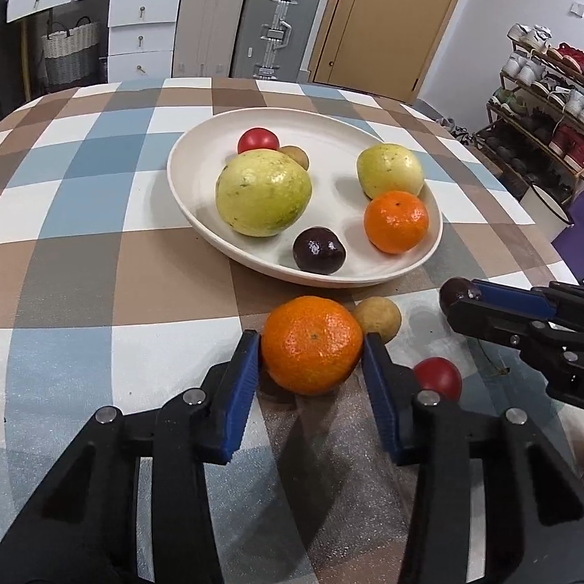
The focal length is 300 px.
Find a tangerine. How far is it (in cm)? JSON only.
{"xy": [312, 339], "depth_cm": 11.0}
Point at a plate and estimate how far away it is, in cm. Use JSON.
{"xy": [331, 144], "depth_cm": 26.9}
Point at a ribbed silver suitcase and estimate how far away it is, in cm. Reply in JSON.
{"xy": [260, 50], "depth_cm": 131.3}
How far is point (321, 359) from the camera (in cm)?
10.8
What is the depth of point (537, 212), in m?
0.914
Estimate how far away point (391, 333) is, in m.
0.139
